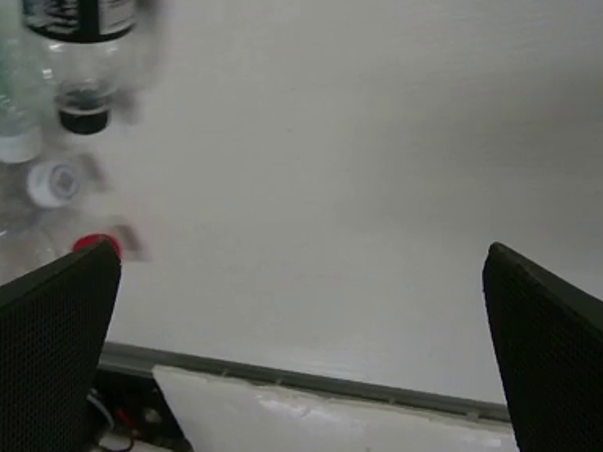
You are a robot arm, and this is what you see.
I need to know: is point (410, 69) nearer the camera than point (146, 47) is? Yes or no?
yes
Find the real distance, not the image one, between point (467, 129) and point (146, 47). (Unit: inches) Answer in a sentence.
It comes to 7.4 in.
How far is point (209, 174) from where the picture was taken? (Unit: inches) Tell me briefly.
Maybe 15.3 in.
How far into the scene is point (467, 129), counting from the camera? (Unit: inches) Answer in a sentence.
It's about 11.7 in away.
Work out which of point (482, 313) and point (140, 369) is closer to the camera. Answer in a sentence.
That's point (482, 313).
Length of the straight line joining point (303, 104) and point (140, 369)? (Unit: inches) Tell me briefly.
Just about 12.9 in.
From this vantage point, how far off is point (303, 104)? (Unit: inches) Tell me briefly.
12.9 in, roughly.
what's the real distance point (410, 69) to point (209, 174)
(Unit: inches) Answer in a sentence.
My estimate is 6.1 in.
